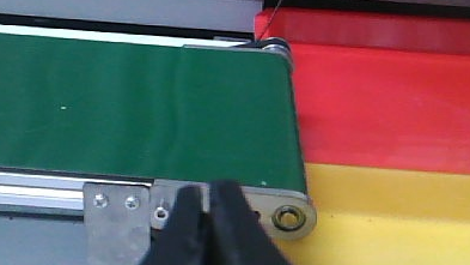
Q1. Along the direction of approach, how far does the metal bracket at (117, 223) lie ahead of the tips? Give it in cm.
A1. 15.2 cm.

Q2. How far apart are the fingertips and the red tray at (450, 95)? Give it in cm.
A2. 44.7 cm.

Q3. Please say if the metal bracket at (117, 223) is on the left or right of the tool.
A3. Left.

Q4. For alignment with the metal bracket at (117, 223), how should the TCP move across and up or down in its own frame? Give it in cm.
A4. Left by 4.7 cm, then down by 10.5 cm.

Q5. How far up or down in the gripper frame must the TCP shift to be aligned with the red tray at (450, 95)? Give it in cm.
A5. Down by 13.0 cm.

